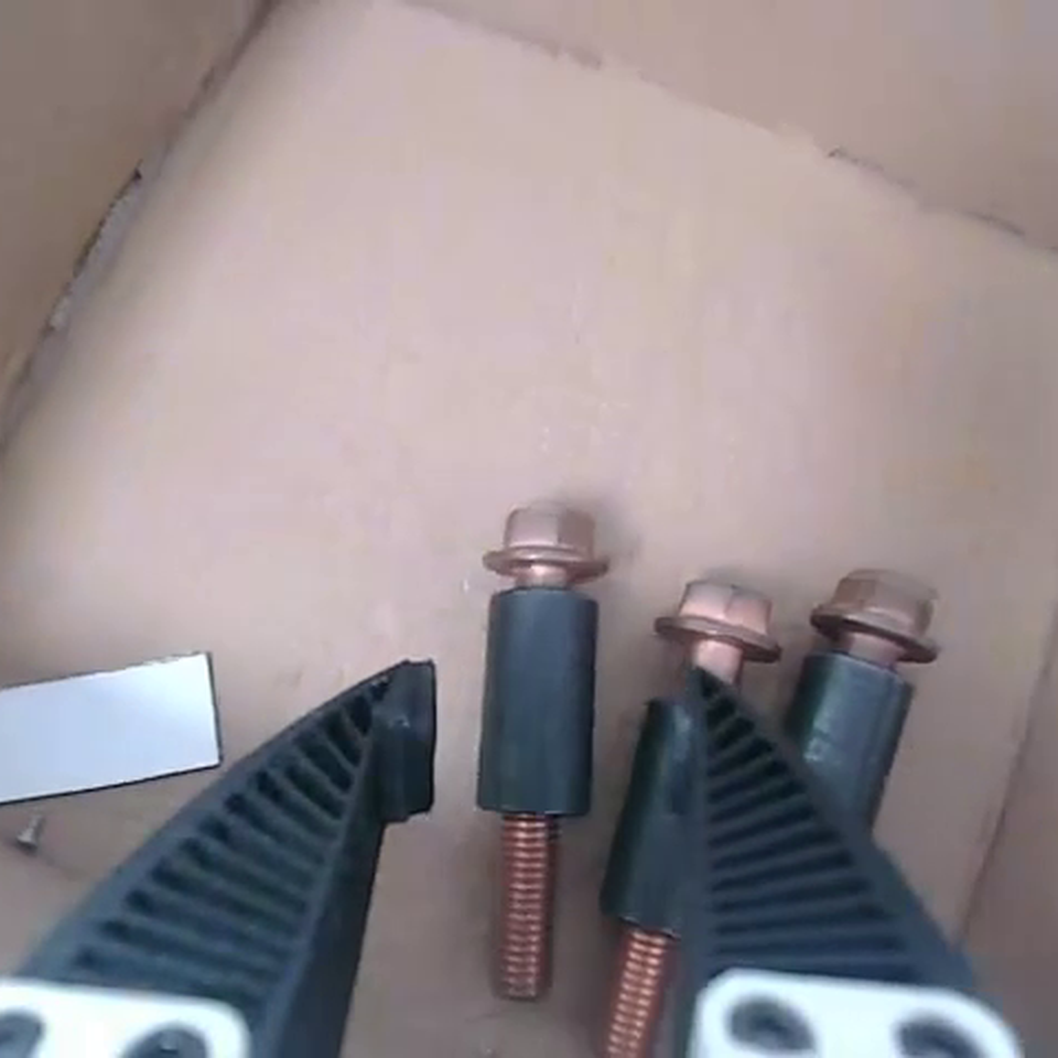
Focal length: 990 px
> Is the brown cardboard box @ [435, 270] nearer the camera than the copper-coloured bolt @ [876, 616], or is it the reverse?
the copper-coloured bolt
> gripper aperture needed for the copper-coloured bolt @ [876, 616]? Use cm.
1.8 centimetres
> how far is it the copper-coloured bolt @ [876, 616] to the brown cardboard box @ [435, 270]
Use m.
0.100 metres
